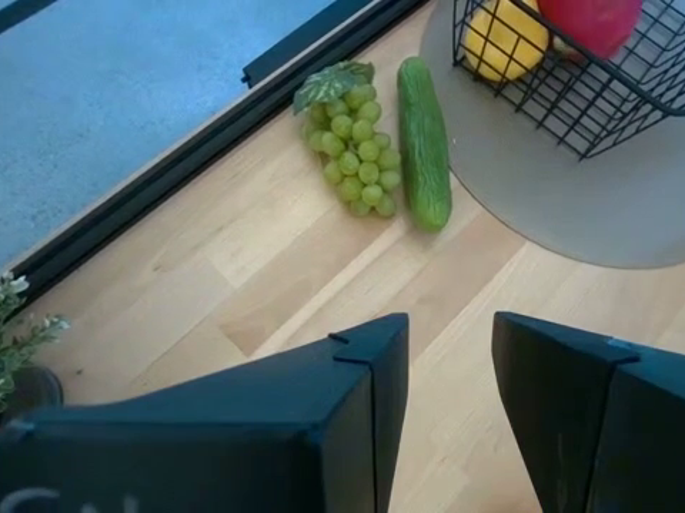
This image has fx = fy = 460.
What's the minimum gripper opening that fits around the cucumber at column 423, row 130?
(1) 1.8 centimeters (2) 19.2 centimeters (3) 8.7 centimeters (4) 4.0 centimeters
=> (4) 4.0 centimeters
